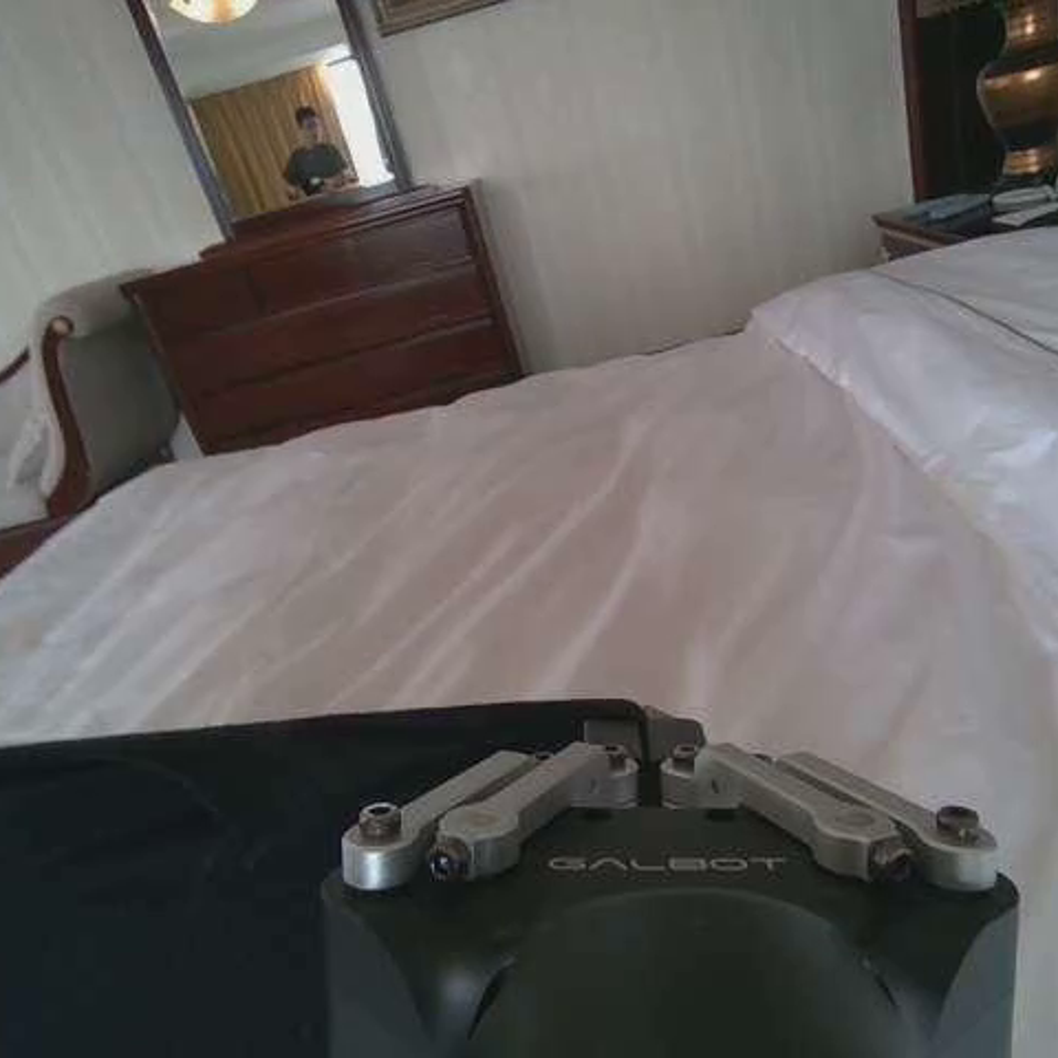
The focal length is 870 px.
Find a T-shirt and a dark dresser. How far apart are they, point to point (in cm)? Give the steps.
T-shirt: pixel (320, 164), depth ≈ 301.1 cm
Dark dresser: pixel (349, 314), depth ≈ 280.6 cm
Offset in the image plane ≈ 60.6 cm
Depth offset = 301.1 - 280.6 = 20.5 cm
Distance = √(offset in the image plane² + depth offset²) = √(60.6² + 20.5²) = 64.0 cm
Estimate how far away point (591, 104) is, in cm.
301.5
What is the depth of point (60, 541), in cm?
122.0
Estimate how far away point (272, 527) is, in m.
1.072
